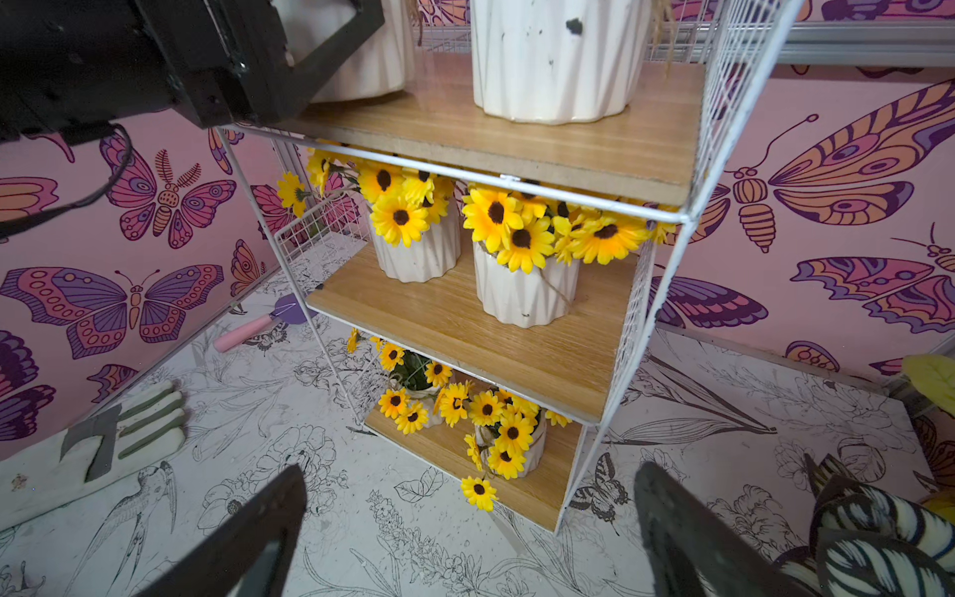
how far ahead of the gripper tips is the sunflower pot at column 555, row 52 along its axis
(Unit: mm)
Close to 114 mm.

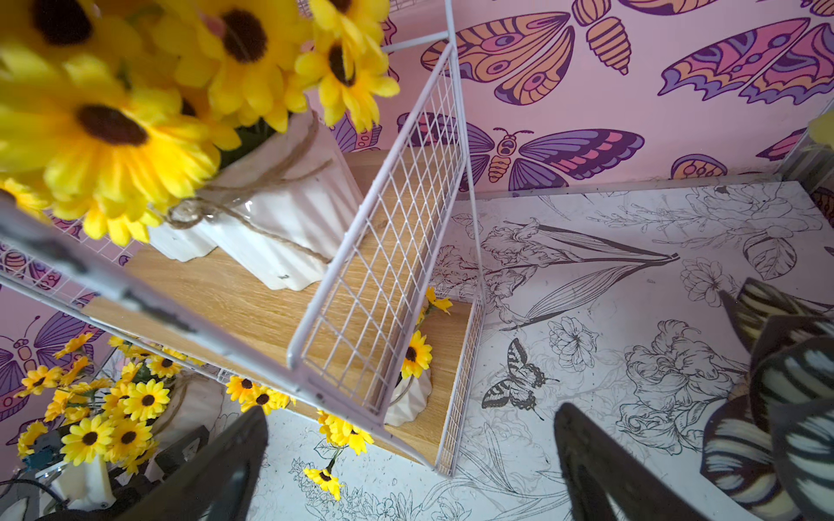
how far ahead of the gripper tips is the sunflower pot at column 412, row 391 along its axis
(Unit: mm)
Close to 157 mm.

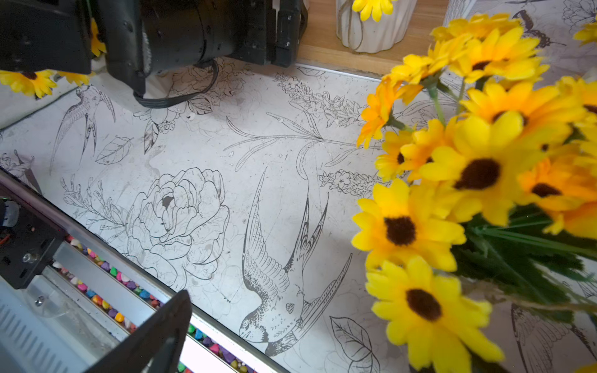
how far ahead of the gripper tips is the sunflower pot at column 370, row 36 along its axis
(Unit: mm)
Close to 227 mm.

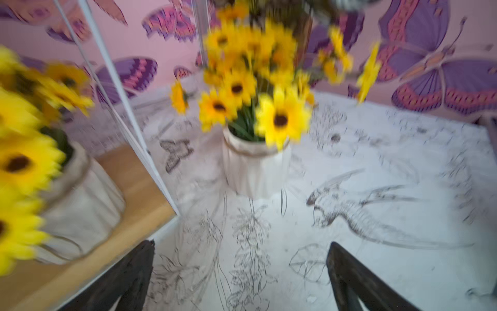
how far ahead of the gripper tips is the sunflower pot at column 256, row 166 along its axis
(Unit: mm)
Close to 104 mm.

